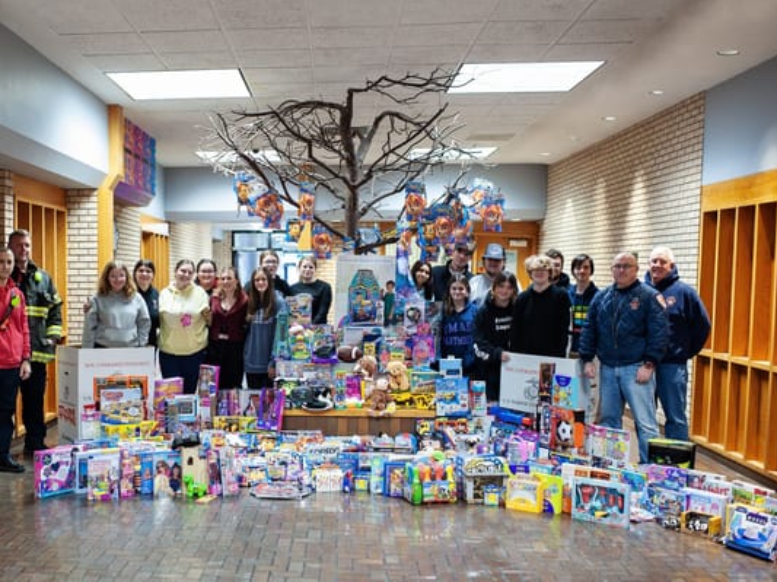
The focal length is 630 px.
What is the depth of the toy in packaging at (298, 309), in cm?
479.7
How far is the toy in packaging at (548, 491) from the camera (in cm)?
379.7
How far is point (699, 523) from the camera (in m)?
3.52
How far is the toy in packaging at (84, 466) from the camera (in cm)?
400.4
